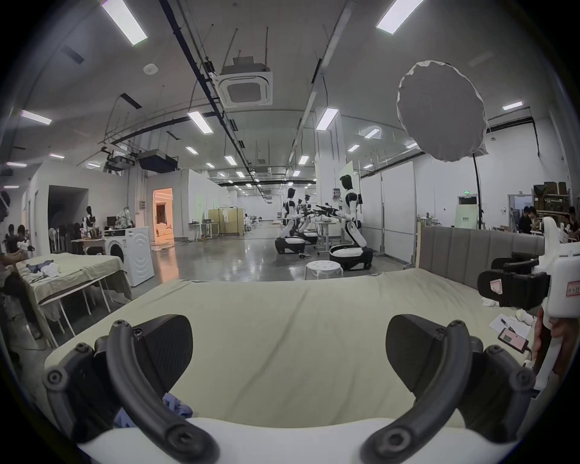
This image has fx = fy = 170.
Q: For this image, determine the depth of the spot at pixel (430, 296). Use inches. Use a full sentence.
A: The distance from the camera to the spot at pixel (430, 296) is 26.9in.
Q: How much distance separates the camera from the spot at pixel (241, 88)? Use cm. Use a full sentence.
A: The range from the camera to the spot at pixel (241, 88) is 232.3cm.
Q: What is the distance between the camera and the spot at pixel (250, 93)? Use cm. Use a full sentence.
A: The spot at pixel (250, 93) has a depth from the camera of 251.6cm.
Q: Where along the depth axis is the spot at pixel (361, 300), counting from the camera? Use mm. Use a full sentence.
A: In camera coordinates, the spot at pixel (361, 300) has a depth of 791mm.
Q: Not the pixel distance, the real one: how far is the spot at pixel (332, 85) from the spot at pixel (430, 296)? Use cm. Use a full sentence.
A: The real-world distance between the spot at pixel (332, 85) and the spot at pixel (430, 296) is approximately 609.8cm.
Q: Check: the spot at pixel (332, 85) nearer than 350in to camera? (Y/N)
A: Y
